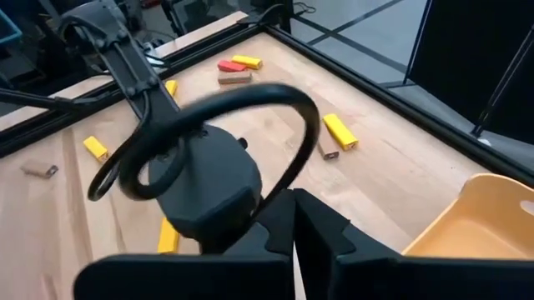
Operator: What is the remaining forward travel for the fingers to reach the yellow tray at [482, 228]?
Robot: 170mm
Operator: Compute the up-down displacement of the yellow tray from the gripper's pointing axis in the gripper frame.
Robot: down: 142mm
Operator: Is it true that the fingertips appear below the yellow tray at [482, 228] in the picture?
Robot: no
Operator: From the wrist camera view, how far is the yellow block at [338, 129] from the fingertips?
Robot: 358mm
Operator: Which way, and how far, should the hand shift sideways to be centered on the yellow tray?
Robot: right: 244mm
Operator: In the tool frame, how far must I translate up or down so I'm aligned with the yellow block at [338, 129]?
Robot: down: 67mm
